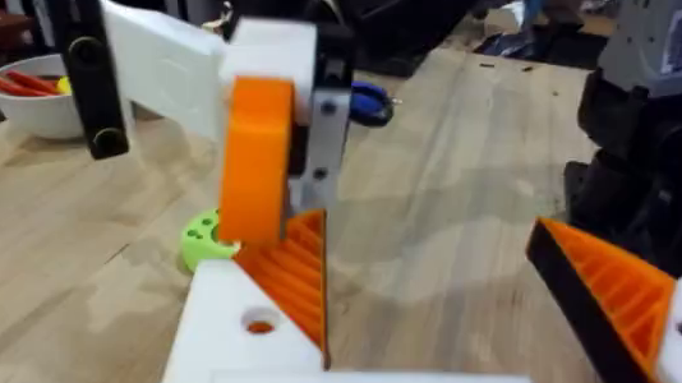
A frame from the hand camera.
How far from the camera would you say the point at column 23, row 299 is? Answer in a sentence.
Its depth is about 35.5cm.

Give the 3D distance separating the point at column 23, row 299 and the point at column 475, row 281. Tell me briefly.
About 37.2cm apart.

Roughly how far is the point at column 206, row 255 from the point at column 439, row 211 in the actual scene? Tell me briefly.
Just about 24.1cm.

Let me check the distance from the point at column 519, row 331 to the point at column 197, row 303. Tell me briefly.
approx 30.1cm

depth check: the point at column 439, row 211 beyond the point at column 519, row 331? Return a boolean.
true

